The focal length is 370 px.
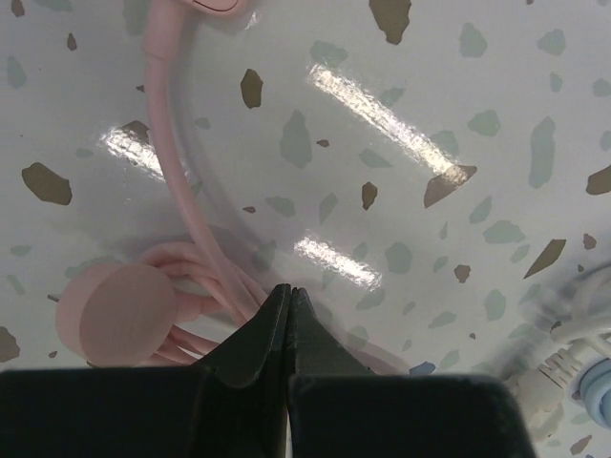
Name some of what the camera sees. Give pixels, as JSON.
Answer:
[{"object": "coiled pink cable", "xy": [173, 287]}]

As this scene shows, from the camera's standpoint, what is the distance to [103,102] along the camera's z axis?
0.136 m

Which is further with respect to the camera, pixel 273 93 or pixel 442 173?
pixel 442 173

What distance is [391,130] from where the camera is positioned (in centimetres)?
15.4

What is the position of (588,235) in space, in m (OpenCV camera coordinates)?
(0.141, 0.002, 0.188)

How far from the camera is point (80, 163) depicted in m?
0.144

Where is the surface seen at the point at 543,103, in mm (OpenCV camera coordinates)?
(99, -55, 157)

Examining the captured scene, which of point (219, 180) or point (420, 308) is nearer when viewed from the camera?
point (219, 180)

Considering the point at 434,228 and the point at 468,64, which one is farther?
the point at 434,228

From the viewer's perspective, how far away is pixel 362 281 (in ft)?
0.598

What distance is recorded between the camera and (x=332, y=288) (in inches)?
7.17

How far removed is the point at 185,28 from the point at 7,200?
99 millimetres

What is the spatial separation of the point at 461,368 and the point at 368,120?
0.510 feet

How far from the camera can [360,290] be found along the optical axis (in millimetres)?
185

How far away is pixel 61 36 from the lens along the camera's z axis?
0.127 metres

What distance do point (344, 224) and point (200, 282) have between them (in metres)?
0.068

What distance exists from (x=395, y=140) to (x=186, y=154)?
0.086m

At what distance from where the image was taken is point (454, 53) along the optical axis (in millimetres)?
144
